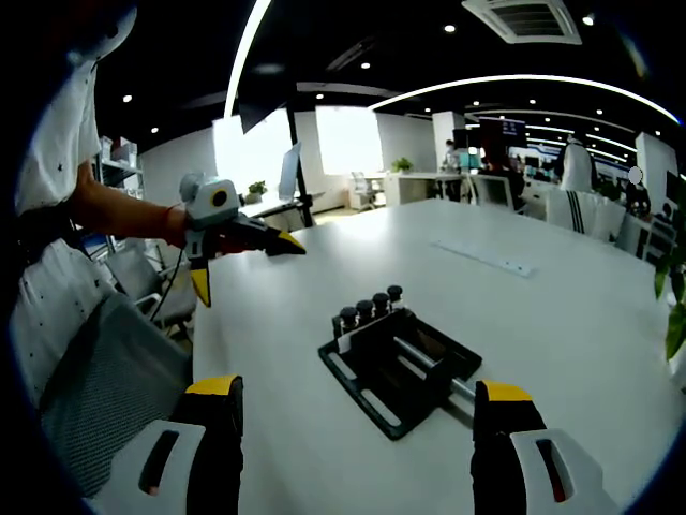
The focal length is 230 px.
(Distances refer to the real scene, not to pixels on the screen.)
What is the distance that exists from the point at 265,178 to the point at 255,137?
84.9 cm

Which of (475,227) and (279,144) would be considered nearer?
(475,227)

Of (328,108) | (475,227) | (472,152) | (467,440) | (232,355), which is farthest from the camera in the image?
(328,108)

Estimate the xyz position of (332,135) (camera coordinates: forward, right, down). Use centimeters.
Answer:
(425.3, -45.8, -301.5)

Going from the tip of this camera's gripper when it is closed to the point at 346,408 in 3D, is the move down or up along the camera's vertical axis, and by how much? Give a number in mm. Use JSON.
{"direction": "down", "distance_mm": 70}

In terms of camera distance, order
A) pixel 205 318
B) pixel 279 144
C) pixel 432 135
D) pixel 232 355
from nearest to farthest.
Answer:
pixel 232 355 < pixel 205 318 < pixel 279 144 < pixel 432 135

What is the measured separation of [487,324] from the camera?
0.905 ft

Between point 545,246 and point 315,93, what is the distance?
4.98 m

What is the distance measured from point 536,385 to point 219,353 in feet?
1.37

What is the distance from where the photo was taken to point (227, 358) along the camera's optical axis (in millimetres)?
274

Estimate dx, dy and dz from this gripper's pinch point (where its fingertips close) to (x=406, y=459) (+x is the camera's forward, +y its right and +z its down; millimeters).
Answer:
(16, 40, 93)

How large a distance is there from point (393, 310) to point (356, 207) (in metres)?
4.71

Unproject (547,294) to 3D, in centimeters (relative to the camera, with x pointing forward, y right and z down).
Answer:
(30.1, 34.8, 3.4)

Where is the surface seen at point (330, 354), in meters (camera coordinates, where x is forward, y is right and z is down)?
(0.270, -0.029, 0.098)

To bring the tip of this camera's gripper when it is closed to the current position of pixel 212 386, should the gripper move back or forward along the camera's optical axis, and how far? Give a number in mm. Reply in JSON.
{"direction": "back", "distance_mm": 49}

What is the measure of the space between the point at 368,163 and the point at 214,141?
3.40m

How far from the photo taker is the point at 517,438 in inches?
4.69

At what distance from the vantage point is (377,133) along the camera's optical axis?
15.585 feet

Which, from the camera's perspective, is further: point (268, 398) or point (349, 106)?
point (349, 106)

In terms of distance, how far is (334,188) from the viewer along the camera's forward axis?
4.71m

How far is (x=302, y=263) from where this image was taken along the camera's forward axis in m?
0.55

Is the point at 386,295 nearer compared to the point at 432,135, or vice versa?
the point at 386,295

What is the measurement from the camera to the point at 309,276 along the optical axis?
19.03 inches

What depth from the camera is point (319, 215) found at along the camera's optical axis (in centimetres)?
471.7

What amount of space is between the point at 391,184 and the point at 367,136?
1778mm

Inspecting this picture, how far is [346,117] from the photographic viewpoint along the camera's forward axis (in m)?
4.25

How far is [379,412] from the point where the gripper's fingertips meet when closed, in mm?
96
